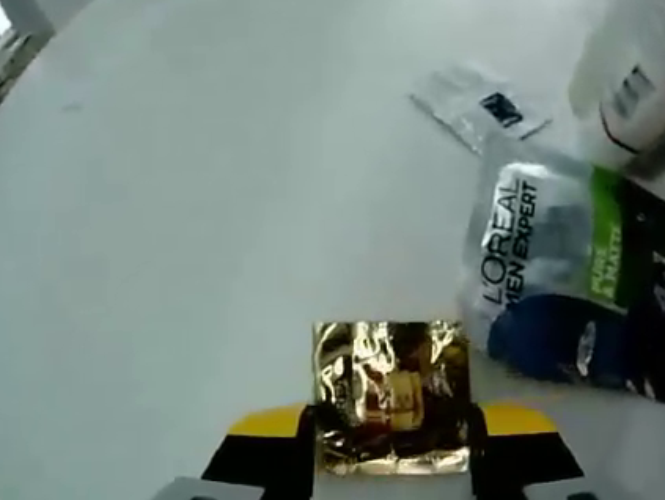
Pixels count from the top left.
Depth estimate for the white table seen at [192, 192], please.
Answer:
17.1 centimetres
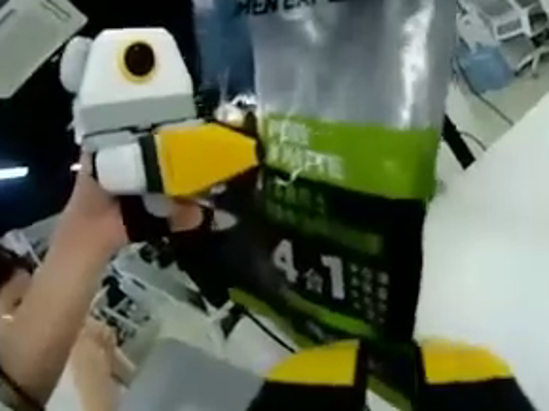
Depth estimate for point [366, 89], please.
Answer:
9.5 centimetres
